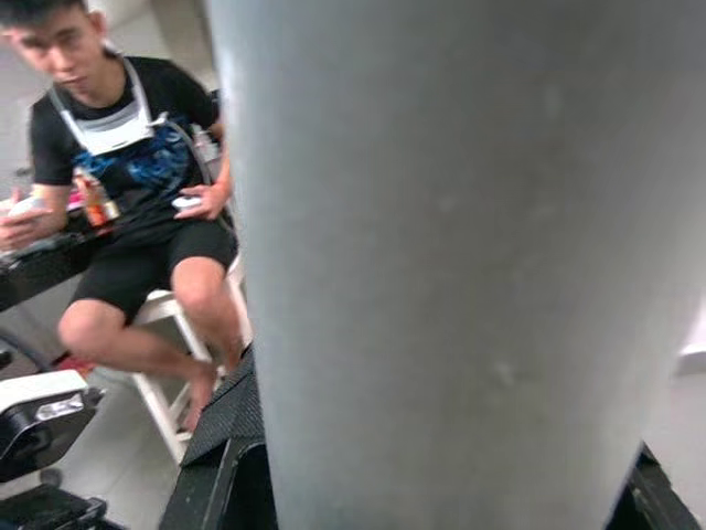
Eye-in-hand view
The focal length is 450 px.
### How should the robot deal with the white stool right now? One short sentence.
Leave it where it is, since someone is sitting on it.

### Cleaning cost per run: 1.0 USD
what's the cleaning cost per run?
1.0 USD

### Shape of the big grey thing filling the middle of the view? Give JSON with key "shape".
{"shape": "roughly cylindrical, tapering towards the bottom"}

### Estimate depth: the spot at pixel (49, 62). Give it in cm.
88.0

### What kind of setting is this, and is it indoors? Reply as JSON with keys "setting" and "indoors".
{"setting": "room with a pale tiled floor", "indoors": true}

